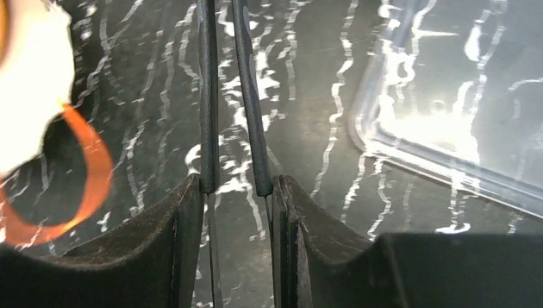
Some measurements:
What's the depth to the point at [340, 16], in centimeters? 29.1
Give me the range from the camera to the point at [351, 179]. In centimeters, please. 28.6
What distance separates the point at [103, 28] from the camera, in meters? 0.317
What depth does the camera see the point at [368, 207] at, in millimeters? 284
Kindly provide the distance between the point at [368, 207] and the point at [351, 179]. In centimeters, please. 2.4
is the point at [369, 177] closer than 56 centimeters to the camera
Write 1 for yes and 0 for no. 1
